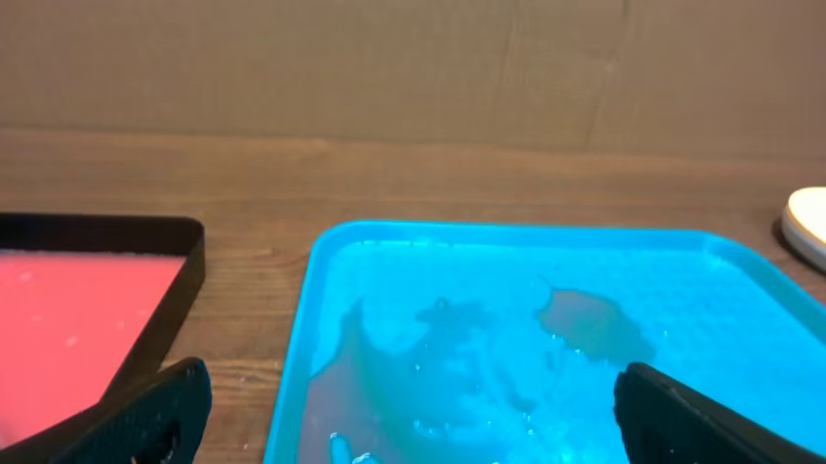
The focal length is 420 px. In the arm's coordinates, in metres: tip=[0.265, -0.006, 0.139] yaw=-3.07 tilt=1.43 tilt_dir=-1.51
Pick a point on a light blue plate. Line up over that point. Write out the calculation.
Light blue plate: at (471, 328)
Going straight down, the gripper lands: below the image
Gap right in the image ≈ 0.053 m
Gap up in the image ≈ 0.156 m
Image right, in the arm's axes = (cos(yaw), sin(yaw)) = (cos(-3.07), sin(-3.07)) = (-0.997, -0.072)
Image up, in the arm's axes = (-sin(yaw), cos(yaw)) = (0.072, -0.997)
Move = gap right × image right + gap up × image up = 0.053 × (-0.997, -0.072) + 0.156 × (0.072, -0.997) = (-0.042, -0.159) m
New position = tip + move = (0.265, -0.006) + (-0.042, -0.159) = (0.223, -0.165) m
Length of the move = √((-0.042)² + (-0.159)²) = 0.164 m
Already lined up (within 0.02 m)? 0.164 ≥ 0.02, so no
